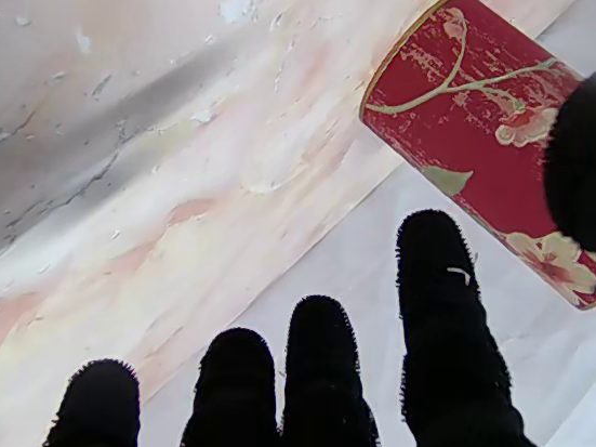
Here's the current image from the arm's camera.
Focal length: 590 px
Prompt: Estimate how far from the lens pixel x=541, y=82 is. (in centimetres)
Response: approx. 31.3 cm

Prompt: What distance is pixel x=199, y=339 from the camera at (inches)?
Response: approx. 17.5 in

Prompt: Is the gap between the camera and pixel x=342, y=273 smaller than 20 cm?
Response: no

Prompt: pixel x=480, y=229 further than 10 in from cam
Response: yes

